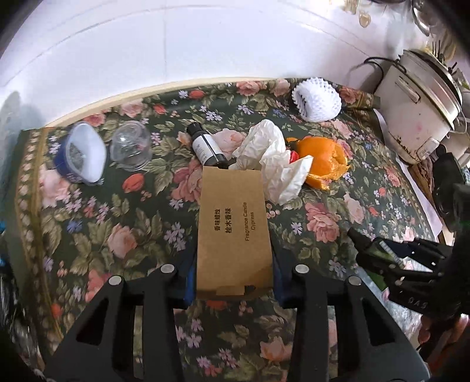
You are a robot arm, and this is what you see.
Hey, can you tell me if the brown cardboard box at (233,232) is wider than 8.1 cm? Yes or no?
No.
Considering the location of the blue-rimmed tub at (81,157), what displacement along the camera's left/right, up/down and forward/back would the crumpled tissue at (273,159) need to reach it? In centimetres, please. Count right and up and forward as positive.
-20.9, 0.9, -1.3
Is the blue-rimmed tub at (81,157) sitting left or right of the orange peel at (323,162) in the photo?
left
From the camera's view, to reach the blue-rimmed tub at (81,157), which way must the brown cardboard box at (233,232) travel horizontally?
left
Judging by the image, which way, down or up, should the crumpled tissue at (273,159) go to reach the brown cardboard box at (233,232)?
down
With respect to the picture, does the brown cardboard box at (233,232) head down or up to reach the orange peel at (323,162)?
up
Relative to the camera, is the brown cardboard box at (233,232) closer or farther than the blue-rimmed tub at (81,157)?
closer
versus the brown cardboard box at (233,232), is the orange peel at (323,162) farther or closer in camera depth?
farther
